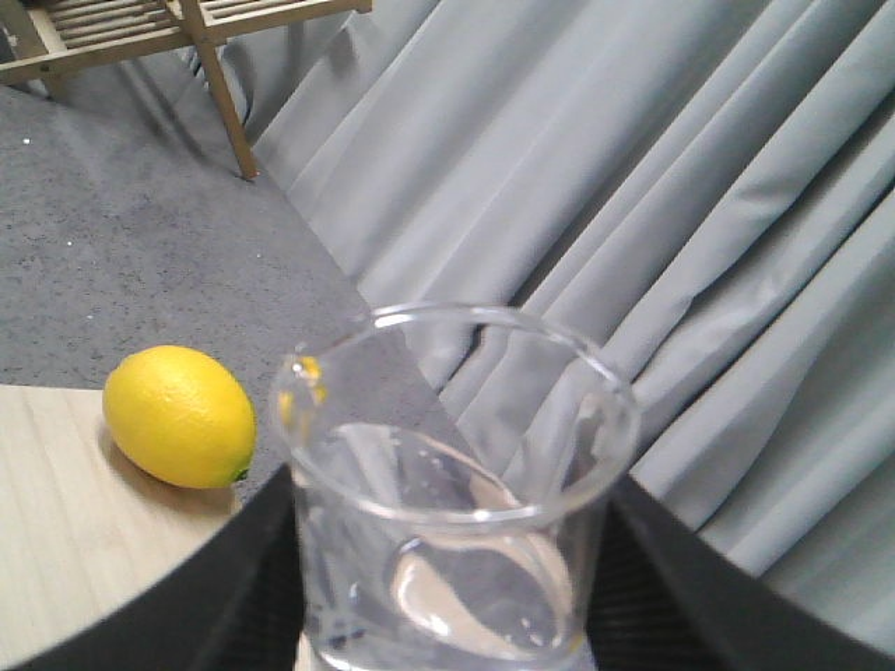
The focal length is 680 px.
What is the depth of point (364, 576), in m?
0.08
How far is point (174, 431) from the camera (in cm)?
33.9
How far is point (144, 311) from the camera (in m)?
0.51
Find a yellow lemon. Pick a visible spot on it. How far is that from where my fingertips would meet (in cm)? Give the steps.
Where the fingertips would meet: pixel (456, 506), depth ≈ 11.7 cm
Yellow lemon: pixel (178, 413), depth ≈ 34.1 cm
Ahead = object depth − fingertip depth = 34.1 − 11.7 = 22.4 cm
Right of the fingertips ≈ -13.6 cm
Down from the fingertips ≈ 1.4 cm
Distance = √(ahead² + right² + down²) = √(22.4² + (-13.6)² + 1.4²) = 26.2 cm
